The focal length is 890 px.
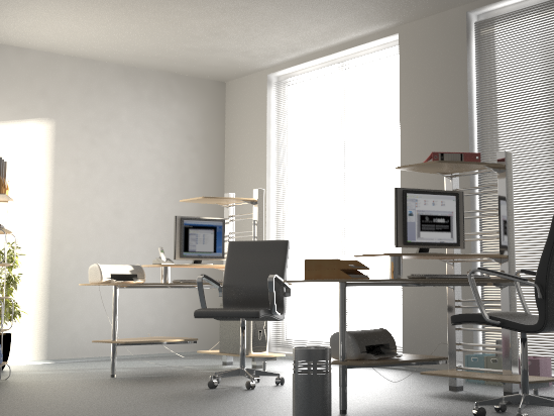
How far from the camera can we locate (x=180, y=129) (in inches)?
382

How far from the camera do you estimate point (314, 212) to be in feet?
28.7

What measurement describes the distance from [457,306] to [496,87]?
1959 mm

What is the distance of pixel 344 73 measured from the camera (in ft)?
28.5

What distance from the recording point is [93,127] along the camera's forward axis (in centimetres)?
912

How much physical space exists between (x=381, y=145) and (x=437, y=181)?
34.2 inches

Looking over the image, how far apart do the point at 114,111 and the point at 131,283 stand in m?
2.76

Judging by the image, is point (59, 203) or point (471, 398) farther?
point (59, 203)

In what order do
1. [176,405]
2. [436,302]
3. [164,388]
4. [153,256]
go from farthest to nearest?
[153,256], [436,302], [164,388], [176,405]

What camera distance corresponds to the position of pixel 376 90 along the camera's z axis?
811 centimetres

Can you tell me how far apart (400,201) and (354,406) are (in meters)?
1.28

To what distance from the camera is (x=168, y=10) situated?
751 centimetres

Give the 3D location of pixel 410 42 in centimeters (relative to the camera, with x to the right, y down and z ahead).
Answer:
(116, -144, 770)

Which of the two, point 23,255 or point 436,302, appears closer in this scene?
point 436,302

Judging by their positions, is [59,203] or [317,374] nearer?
[317,374]

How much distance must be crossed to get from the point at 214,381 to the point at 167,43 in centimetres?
359

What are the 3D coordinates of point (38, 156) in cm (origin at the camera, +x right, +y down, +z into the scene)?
(-228, -50, 877)

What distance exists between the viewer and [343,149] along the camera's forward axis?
8.62 m

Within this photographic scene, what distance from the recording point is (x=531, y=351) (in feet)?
21.6

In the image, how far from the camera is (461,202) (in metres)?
5.77

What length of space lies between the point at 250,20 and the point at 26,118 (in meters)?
2.48

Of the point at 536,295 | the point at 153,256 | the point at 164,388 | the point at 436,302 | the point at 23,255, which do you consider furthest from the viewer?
the point at 153,256

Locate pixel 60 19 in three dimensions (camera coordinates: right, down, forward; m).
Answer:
(-1.87, -1.63, 7.82)
